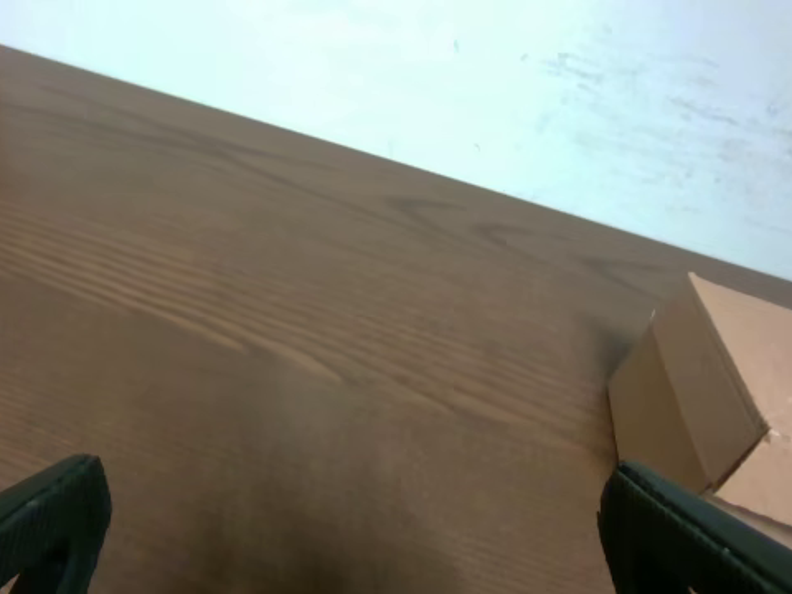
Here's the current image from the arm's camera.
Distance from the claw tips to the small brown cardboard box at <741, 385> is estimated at 8.9 inches.
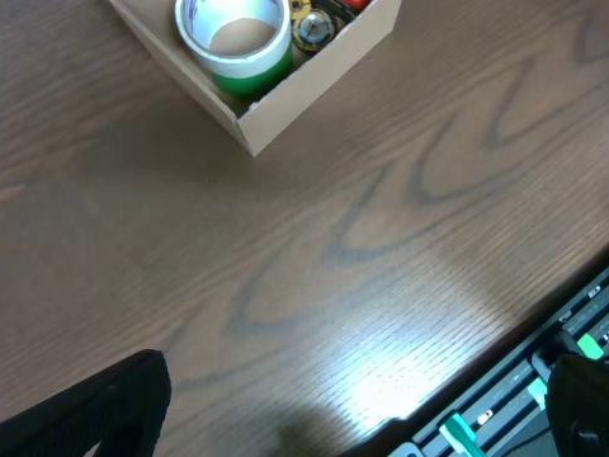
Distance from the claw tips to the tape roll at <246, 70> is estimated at 11.8 inches.
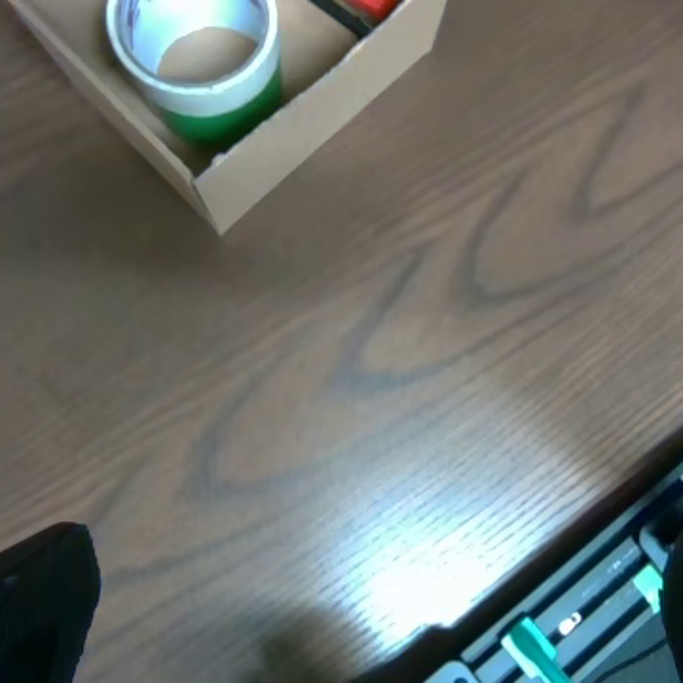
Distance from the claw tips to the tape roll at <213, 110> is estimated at 12.0 inches.
